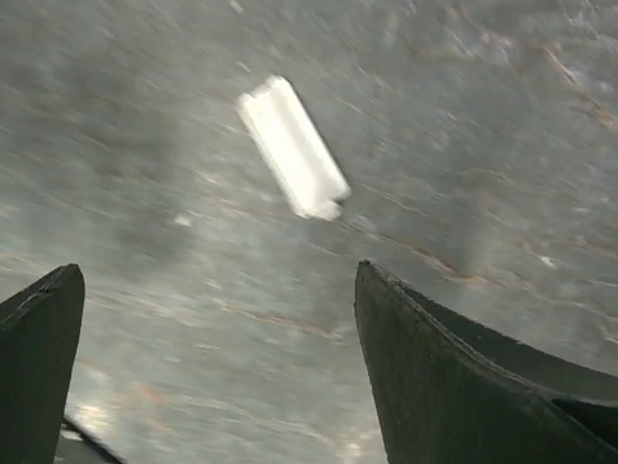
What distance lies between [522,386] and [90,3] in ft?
0.813

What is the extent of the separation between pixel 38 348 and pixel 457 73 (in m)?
0.182

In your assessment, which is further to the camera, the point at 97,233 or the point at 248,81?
the point at 97,233

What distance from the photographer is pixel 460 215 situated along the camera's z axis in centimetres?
23.0

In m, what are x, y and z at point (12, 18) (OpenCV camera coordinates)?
(-0.146, -0.105, 0.253)

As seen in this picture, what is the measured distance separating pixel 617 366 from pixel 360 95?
0.140 m

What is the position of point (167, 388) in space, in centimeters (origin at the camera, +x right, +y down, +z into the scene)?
(-6.8, 7.5, 26.4)

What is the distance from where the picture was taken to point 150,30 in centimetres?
24.2

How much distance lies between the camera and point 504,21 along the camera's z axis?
21.8cm

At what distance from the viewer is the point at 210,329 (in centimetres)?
25.6

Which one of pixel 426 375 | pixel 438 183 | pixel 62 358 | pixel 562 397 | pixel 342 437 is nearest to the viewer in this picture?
pixel 562 397

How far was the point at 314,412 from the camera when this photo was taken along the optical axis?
25.2cm

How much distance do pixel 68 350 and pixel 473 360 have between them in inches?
3.56

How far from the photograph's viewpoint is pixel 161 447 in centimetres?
26.9

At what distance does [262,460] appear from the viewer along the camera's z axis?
0.260m

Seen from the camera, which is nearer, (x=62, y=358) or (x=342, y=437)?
(x=62, y=358)

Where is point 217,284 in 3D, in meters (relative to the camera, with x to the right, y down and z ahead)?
(-0.042, 0.024, 0.253)

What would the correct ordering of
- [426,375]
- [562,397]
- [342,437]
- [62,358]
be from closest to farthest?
[562,397] < [426,375] < [62,358] < [342,437]

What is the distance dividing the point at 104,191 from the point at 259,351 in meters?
0.105

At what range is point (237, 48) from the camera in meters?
0.237

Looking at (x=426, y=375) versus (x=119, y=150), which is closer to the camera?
(x=426, y=375)

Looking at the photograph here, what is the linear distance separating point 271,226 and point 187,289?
5.1 cm

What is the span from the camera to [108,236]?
0.851 feet
